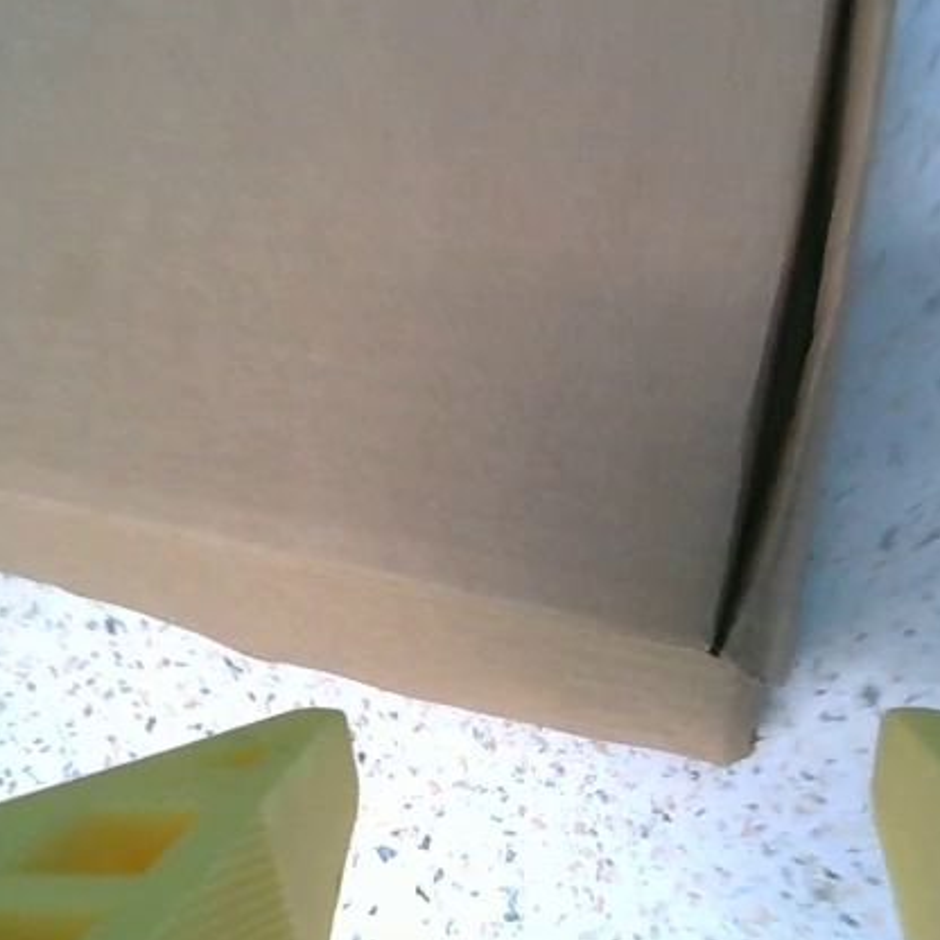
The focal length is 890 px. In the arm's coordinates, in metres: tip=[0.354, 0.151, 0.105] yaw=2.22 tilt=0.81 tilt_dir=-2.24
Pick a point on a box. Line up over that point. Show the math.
Box: at (371, 256)
Where the gripper would land: (714, 735)
Offset right in the picture: about -0.056 m
Offset up in the picture: about 0.088 m
Picture right, in the arm's axes = (cos(yaw), sin(yaw)) = (cos(2.22), sin(2.22)) = (-0.605, 0.797)
Picture up, in the arm's axes = (-sin(yaw), cos(yaw)) = (-0.797, -0.605)
Move = offset right * picture right + offset up * picture up = -0.056 * (-0.605, 0.797) + 0.088 * (-0.797, -0.605) = (-0.036, -0.098) m
New position = tip + move = (0.354, 0.151) + (-0.036, -0.098) = (0.318, 0.053) m
Distance to move = sqrt((-0.036)^2 + (-0.098)^2) = 0.104 m
Lined up to begin with (within 0.02 m)? 0.104 >= 0.02, so no
